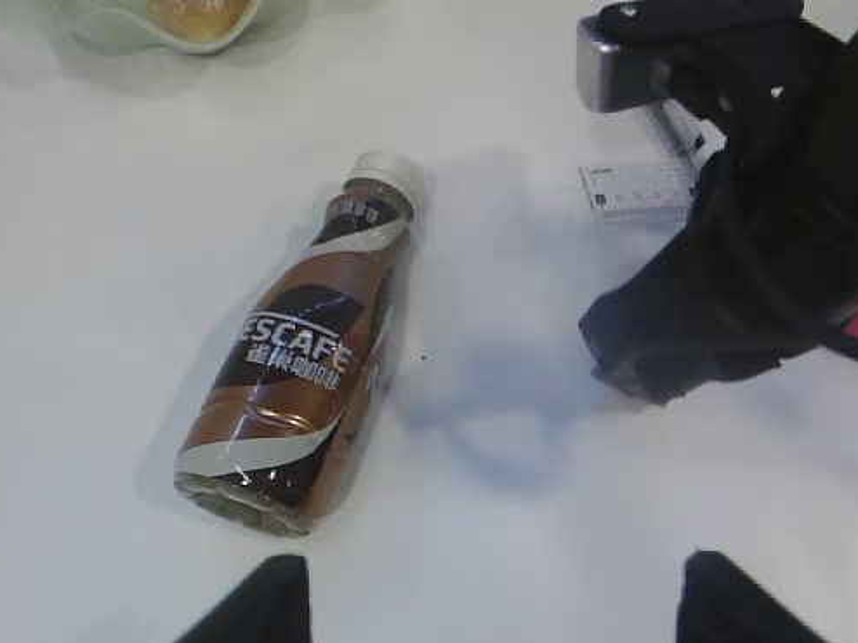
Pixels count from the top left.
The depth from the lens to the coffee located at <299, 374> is 31 cm.
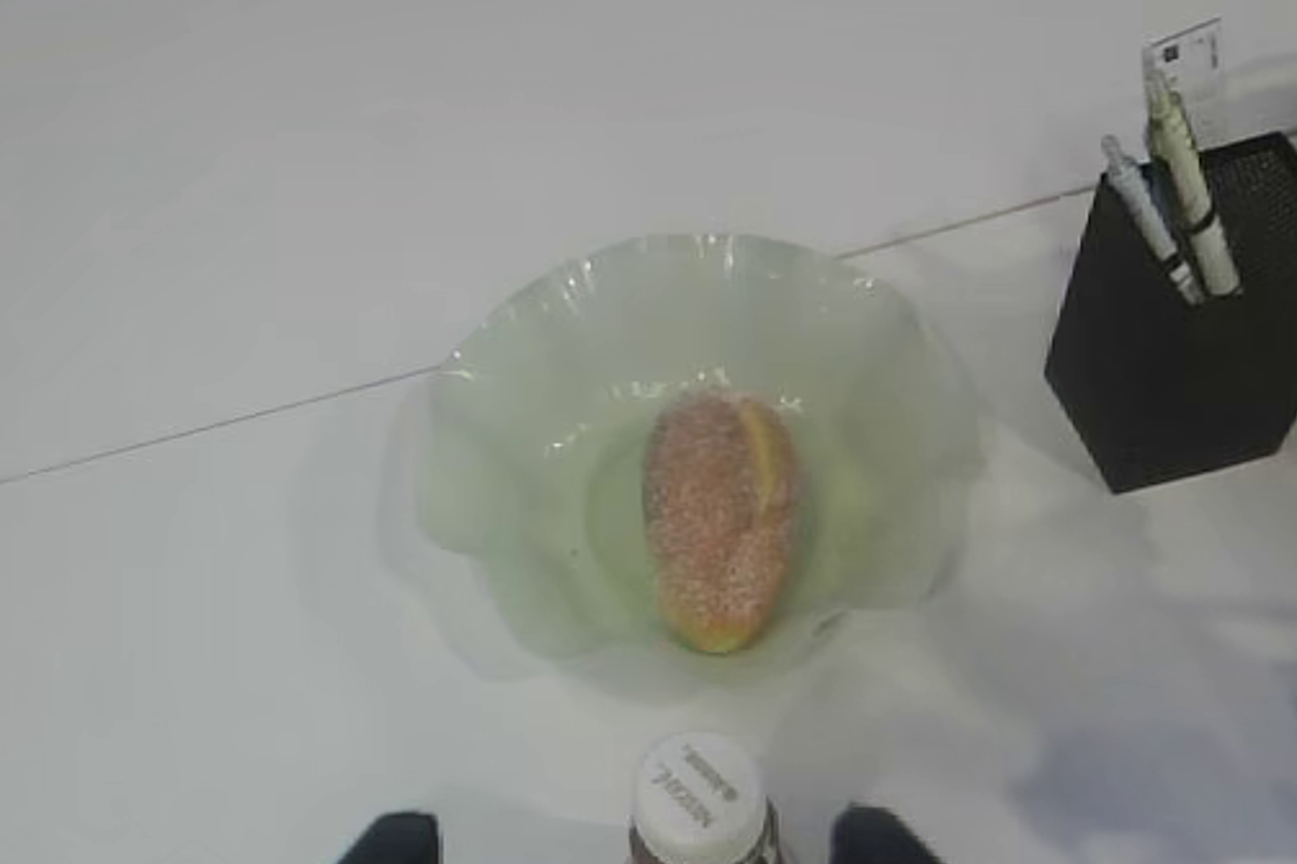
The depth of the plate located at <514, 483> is 53 cm.
